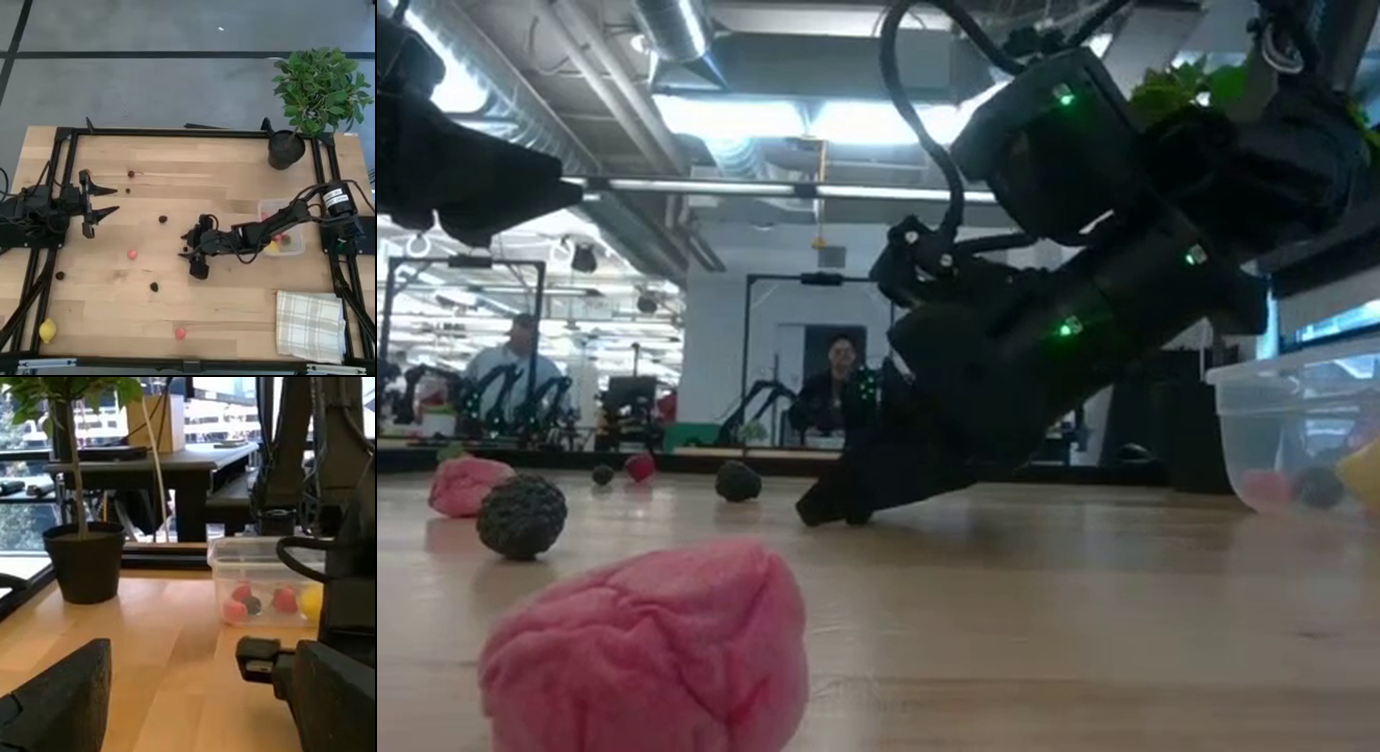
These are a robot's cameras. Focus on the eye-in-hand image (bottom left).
distance to the surface at (33, 453) minus distance to the surface at (354, 518) (centimetres)	268.1
range to the table at (205, 731) (centimetres)	37.1
depth at the surface at (4, 577) (centimetres)	66.9
